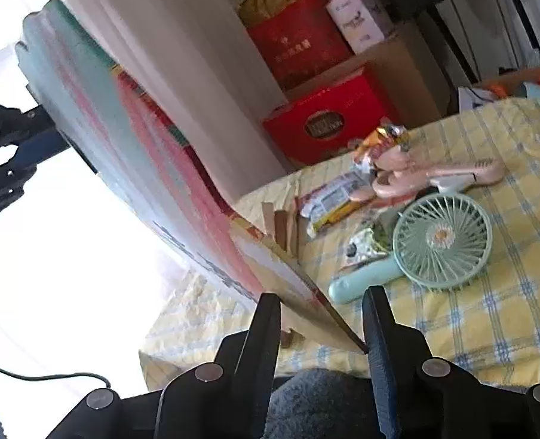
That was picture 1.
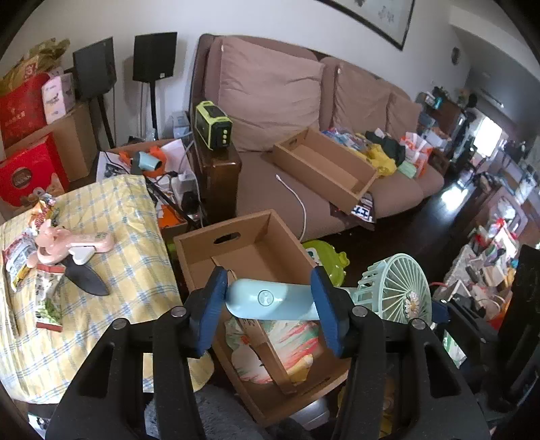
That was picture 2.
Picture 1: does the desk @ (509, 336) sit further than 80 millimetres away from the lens yes
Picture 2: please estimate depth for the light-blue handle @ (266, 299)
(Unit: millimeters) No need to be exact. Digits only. 110
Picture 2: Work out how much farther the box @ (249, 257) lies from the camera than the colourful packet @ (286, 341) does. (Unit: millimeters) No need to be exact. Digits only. 142
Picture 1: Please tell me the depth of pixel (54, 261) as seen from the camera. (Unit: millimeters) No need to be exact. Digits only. 684
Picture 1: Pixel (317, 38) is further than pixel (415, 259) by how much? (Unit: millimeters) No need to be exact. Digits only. 582
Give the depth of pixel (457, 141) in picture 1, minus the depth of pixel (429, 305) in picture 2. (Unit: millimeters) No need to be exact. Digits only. 296
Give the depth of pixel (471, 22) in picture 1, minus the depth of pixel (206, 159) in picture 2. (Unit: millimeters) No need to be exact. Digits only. 441
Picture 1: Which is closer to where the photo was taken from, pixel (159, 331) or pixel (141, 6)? pixel (159, 331)
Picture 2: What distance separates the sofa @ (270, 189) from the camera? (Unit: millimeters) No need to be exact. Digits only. 689
